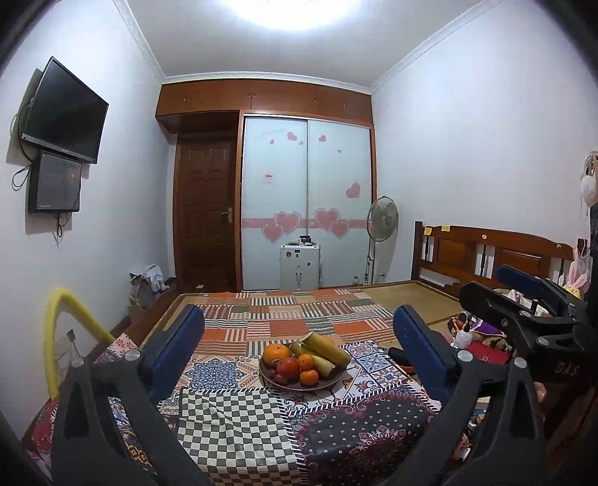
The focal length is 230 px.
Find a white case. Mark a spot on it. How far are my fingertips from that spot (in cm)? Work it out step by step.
Where the fingertips would meet: pixel (299, 301), depth ≈ 13.1 cm
White case: pixel (299, 267), depth ≈ 207.1 cm
Forward = object depth - fingertip depth = 207.1 - 13.1 = 194.0 cm
Right of the fingertips ≈ -0.5 cm
Down from the fingertips ≈ 20.5 cm
Total distance = sqrt(forward^2 + right^2 + down^2) = sqrt(194.0^2 + (-0.5)^2 + 20.5^2) = 195.1 cm
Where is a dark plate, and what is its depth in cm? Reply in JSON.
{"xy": [329, 382], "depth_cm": 39.8}
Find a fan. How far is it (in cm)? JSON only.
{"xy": [381, 221], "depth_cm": 202.0}
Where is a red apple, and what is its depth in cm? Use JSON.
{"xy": [287, 368], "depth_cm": 41.3}
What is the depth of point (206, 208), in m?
2.769
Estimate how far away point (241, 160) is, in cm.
223.0
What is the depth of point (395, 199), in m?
2.173
